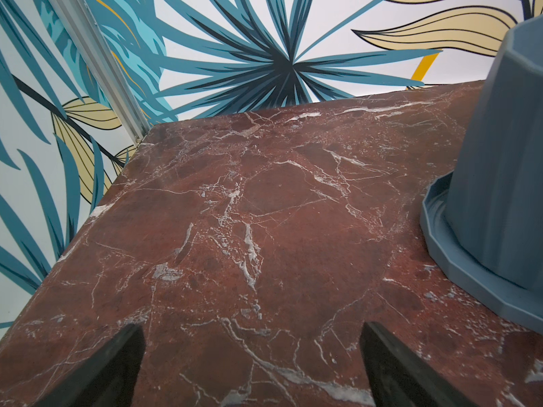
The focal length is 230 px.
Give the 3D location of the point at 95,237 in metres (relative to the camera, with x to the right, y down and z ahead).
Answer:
(-0.207, 0.038, 0.250)

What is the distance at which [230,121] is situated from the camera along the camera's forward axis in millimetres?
385

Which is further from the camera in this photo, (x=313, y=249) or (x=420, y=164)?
(x=420, y=164)

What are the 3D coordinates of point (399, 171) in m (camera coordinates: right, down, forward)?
(0.137, -0.033, 0.261)

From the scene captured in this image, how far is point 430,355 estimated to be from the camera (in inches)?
6.03

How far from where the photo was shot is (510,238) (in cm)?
14.7

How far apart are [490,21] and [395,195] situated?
31.1cm

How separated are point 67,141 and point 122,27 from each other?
0.626ft

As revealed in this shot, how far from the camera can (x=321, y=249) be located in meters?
0.209

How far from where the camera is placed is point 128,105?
15.89 inches

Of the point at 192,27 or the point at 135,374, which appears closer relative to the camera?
the point at 135,374

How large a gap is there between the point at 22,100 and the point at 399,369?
433 mm

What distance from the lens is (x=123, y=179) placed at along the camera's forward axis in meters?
0.318

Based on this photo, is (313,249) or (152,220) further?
(152,220)

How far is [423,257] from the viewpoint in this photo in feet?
0.640

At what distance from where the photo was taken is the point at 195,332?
17.4 cm

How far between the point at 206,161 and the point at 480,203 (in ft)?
0.924

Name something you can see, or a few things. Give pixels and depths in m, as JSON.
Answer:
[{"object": "blue pot", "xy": [518, 176], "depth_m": 0.128}]
